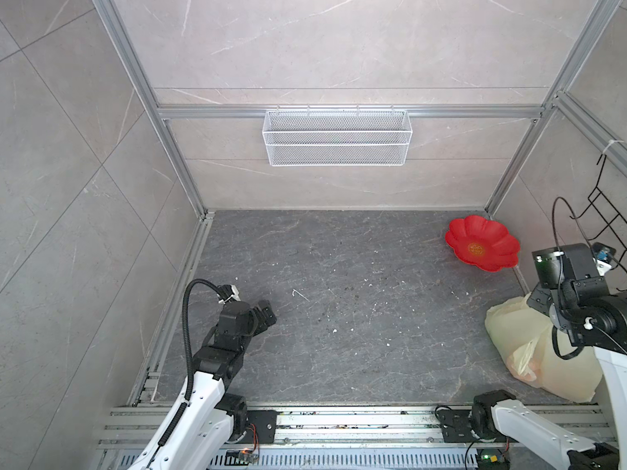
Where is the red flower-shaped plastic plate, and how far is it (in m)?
(485, 244), 1.124 m
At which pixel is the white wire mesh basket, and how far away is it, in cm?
(383, 141), 89.8 cm
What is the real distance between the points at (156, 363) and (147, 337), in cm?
8.5
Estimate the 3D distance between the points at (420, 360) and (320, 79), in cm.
85.0
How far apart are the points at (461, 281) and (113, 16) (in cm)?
122.2
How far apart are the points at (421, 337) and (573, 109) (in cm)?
75.7
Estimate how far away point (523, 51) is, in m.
0.82
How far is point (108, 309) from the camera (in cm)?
77.2
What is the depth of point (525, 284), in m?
1.07
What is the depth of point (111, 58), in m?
0.77
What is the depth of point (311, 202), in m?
1.24
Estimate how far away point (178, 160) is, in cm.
104.7
